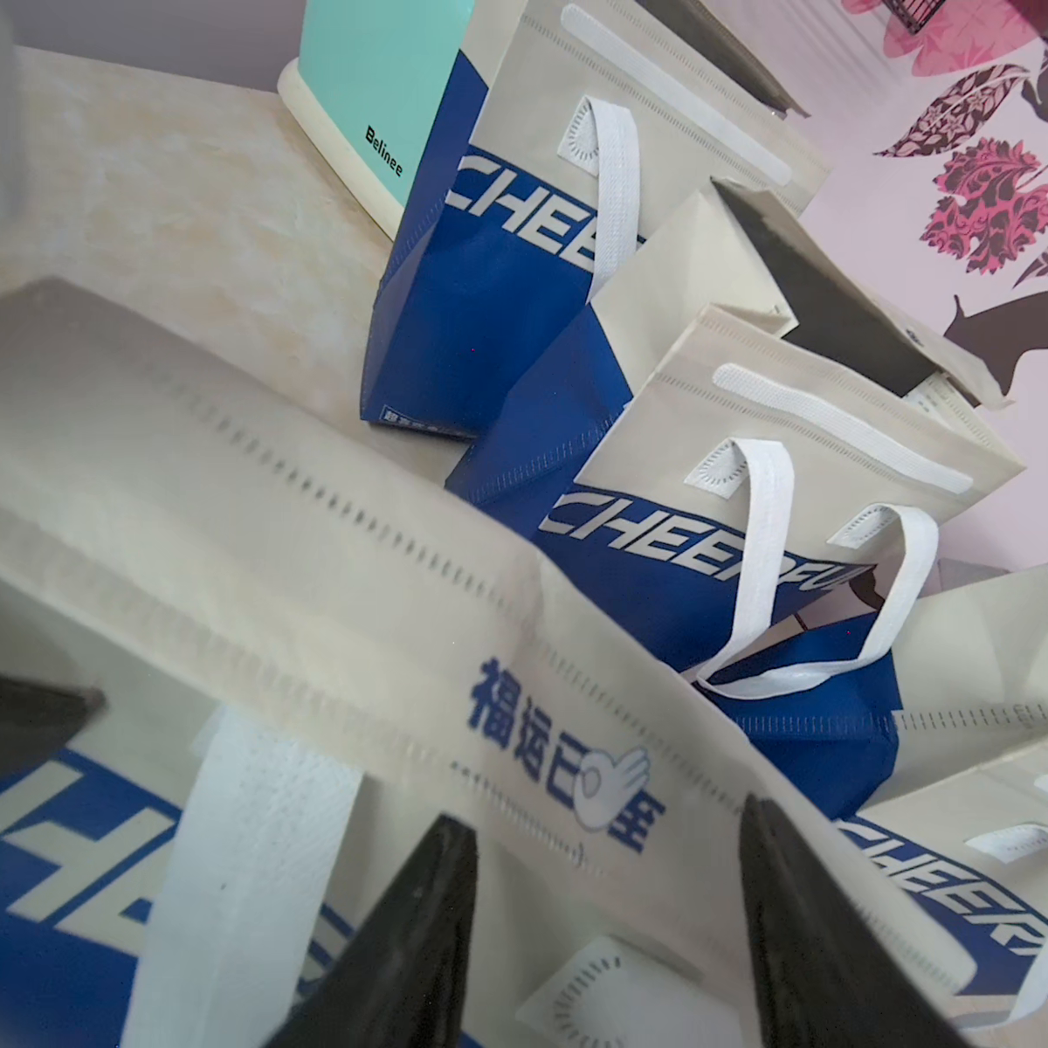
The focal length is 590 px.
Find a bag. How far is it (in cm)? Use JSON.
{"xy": [612, 121], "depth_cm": 26.7}
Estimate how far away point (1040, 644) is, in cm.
23.7
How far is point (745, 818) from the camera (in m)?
0.10
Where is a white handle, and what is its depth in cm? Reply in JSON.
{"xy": [1014, 842], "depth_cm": 23.2}
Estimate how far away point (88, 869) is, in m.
0.13
